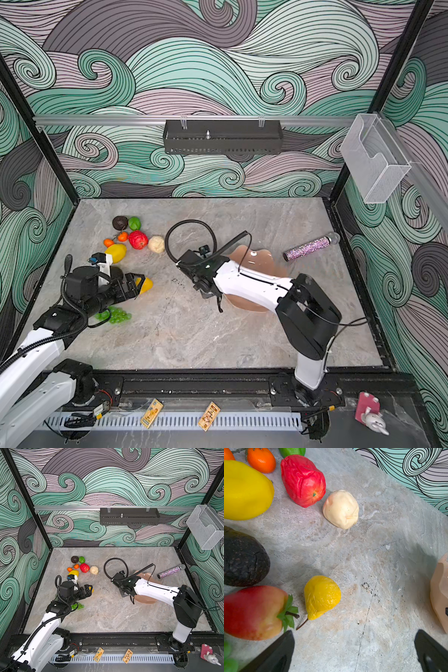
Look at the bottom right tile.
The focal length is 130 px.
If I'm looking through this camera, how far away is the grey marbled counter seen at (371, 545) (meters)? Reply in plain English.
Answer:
The grey marbled counter seen at (371, 545) is at a depth of 0.313 m.
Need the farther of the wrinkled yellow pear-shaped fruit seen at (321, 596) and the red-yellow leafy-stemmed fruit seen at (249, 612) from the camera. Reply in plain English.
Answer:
Between the red-yellow leafy-stemmed fruit seen at (249, 612) and the wrinkled yellow pear-shaped fruit seen at (321, 596), the one that lies farther from the camera is the wrinkled yellow pear-shaped fruit.
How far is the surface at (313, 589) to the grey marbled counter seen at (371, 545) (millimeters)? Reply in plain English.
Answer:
The segment joining the surface at (313, 589) and the grey marbled counter seen at (371, 545) has a length of 197 mm.
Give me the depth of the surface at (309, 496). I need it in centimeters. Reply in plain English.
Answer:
Looking through the camera, the surface at (309, 496) is about 23.2 cm away.
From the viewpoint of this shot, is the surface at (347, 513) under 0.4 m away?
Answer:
Yes.
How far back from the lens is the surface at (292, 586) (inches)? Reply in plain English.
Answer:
The surface at (292, 586) appears at a camera distance of 8.4 in.
